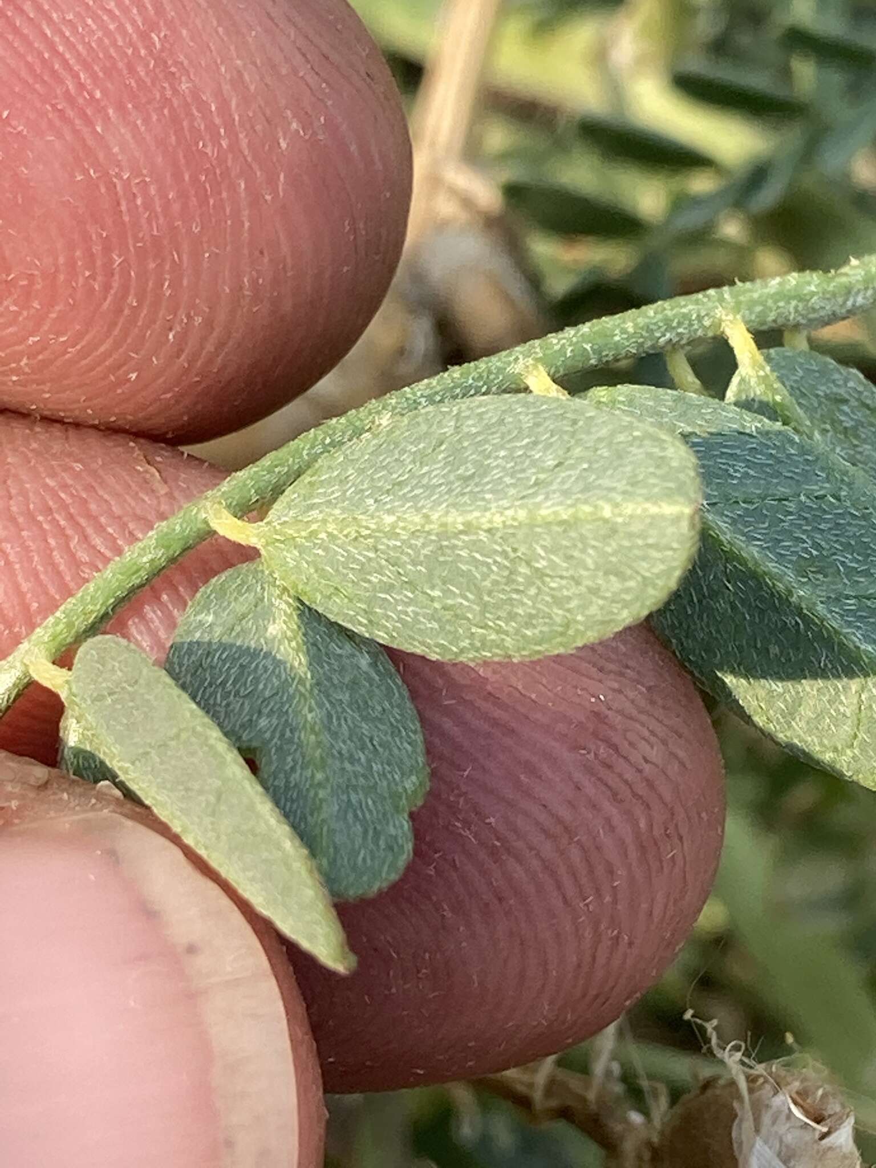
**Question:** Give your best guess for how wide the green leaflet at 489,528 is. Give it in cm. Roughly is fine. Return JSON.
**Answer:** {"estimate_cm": 1}

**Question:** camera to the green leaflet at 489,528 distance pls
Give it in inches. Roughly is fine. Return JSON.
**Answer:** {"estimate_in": 3}

